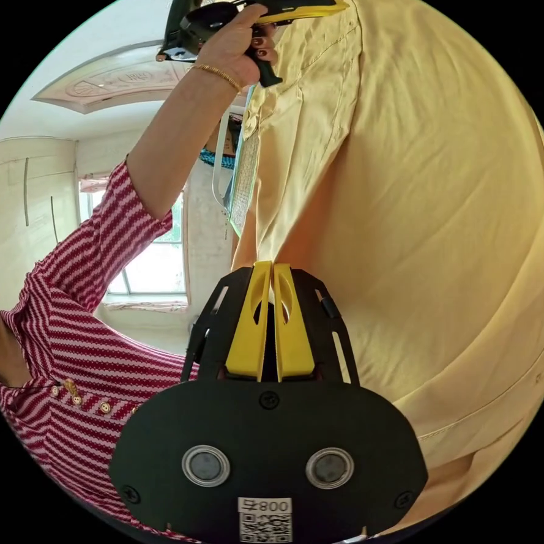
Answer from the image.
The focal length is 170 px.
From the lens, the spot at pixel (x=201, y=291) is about 358.6 centimetres away.
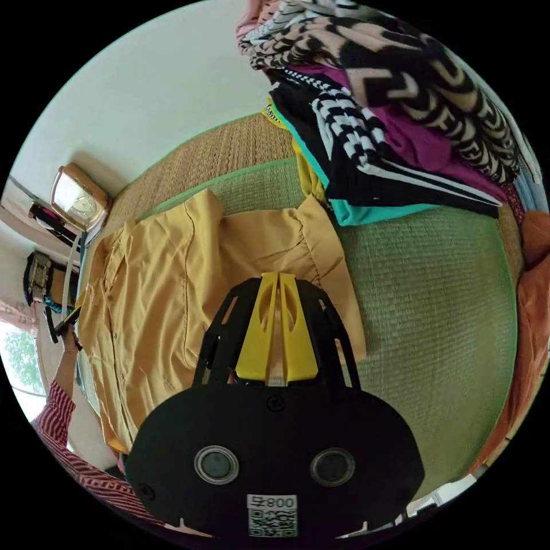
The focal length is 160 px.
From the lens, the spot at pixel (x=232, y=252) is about 23.7 centimetres away.
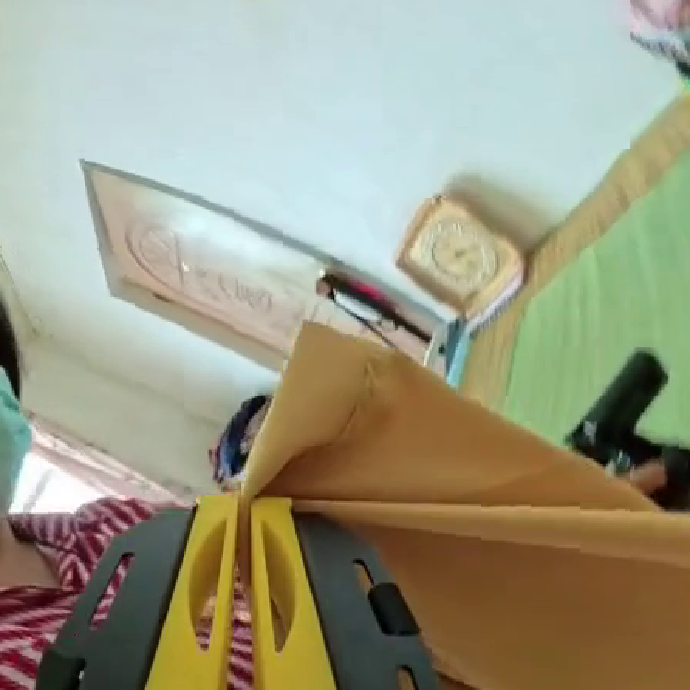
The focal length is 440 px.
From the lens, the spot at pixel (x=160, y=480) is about 322.5 centimetres away.
